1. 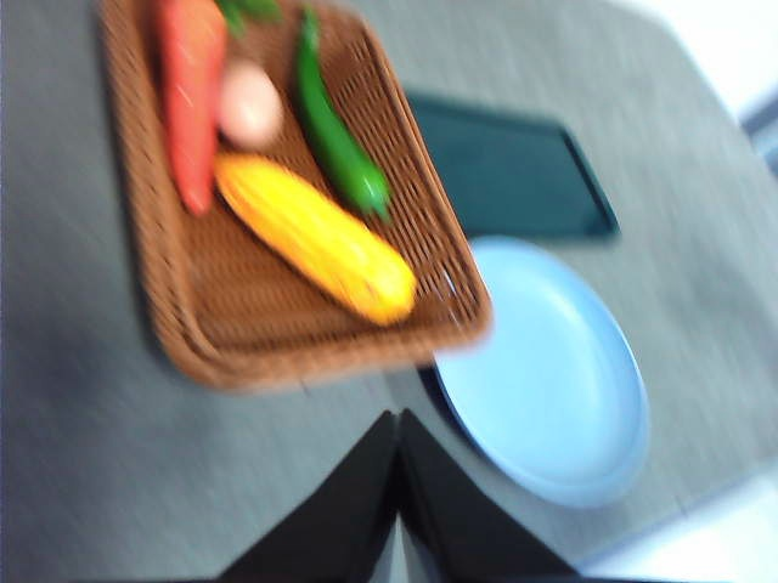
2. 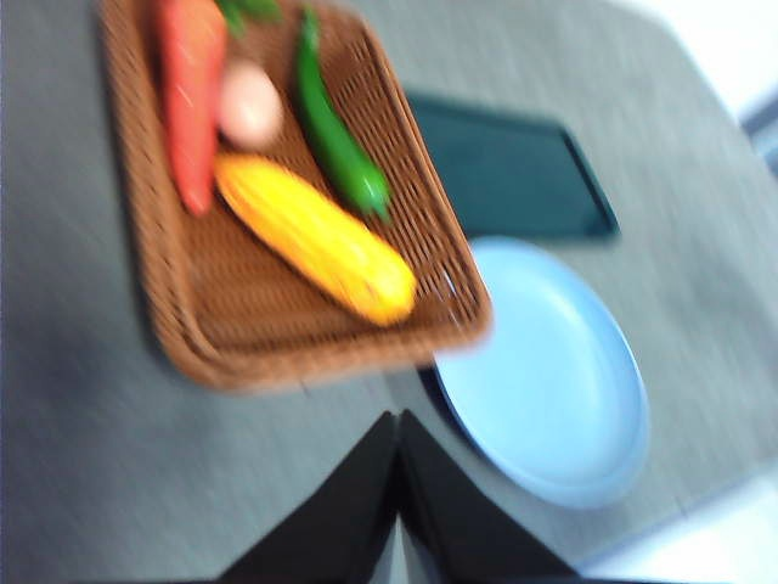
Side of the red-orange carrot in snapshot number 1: left.
